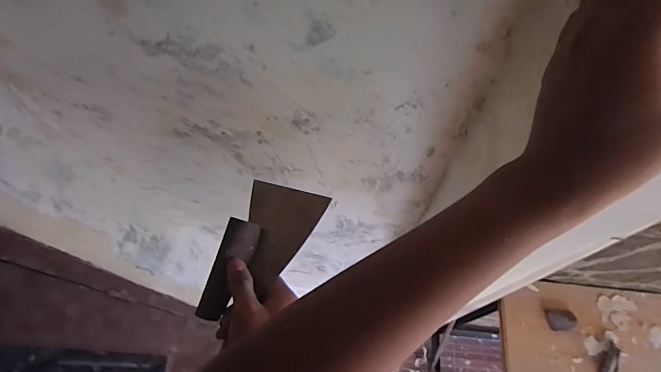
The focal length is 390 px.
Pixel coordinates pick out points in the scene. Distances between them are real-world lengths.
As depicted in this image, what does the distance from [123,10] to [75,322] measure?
0.585m

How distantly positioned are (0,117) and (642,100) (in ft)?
2.423

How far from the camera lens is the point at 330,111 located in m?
0.555

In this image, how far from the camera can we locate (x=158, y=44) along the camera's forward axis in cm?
46.8

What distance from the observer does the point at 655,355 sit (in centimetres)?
111.0

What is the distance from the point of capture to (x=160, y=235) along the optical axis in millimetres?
1078

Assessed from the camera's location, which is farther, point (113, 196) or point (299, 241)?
point (113, 196)

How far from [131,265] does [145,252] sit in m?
0.065

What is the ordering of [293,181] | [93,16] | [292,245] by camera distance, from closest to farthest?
[292,245]
[93,16]
[293,181]

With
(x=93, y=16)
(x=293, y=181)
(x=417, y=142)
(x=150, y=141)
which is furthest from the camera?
(x=293, y=181)

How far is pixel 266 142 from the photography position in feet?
2.151

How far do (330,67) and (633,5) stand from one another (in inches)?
13.06

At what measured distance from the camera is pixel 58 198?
0.656 metres

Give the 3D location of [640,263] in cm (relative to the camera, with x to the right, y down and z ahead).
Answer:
(76.2, 19.1, 96.3)

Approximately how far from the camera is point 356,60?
1.506 feet

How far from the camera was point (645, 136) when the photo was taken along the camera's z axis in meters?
0.186

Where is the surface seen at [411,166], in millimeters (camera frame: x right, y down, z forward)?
(142, -34, 690)

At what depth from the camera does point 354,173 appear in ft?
2.380

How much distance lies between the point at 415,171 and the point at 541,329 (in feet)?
2.529

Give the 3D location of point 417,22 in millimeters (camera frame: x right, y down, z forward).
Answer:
(90, -168, 404)

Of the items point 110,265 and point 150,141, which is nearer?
point 150,141

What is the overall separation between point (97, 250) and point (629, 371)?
140.2cm

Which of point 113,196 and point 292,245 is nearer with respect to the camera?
point 292,245
